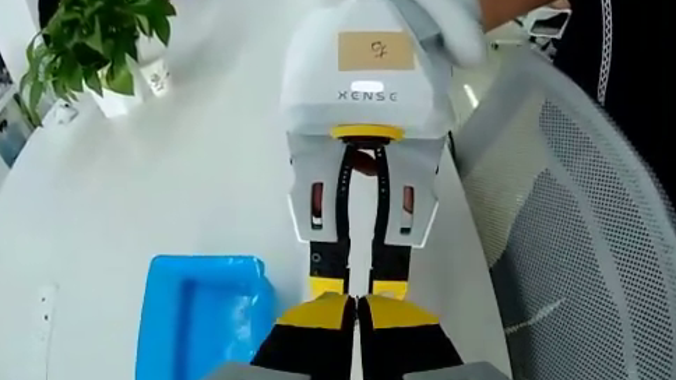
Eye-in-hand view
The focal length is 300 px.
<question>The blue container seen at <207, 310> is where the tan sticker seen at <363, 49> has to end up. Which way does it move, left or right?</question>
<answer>left</answer>
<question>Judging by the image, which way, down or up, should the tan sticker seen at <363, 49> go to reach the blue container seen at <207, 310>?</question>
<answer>down</answer>
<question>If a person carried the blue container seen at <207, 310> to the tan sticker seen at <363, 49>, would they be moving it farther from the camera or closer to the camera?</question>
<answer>closer</answer>
